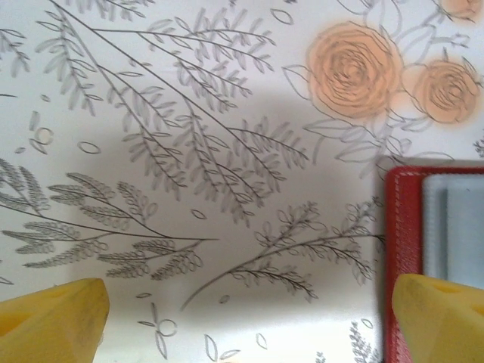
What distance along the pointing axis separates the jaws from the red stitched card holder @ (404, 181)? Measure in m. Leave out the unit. 0.035
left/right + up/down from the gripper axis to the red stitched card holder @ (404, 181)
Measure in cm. right 6.1 / up 2.2
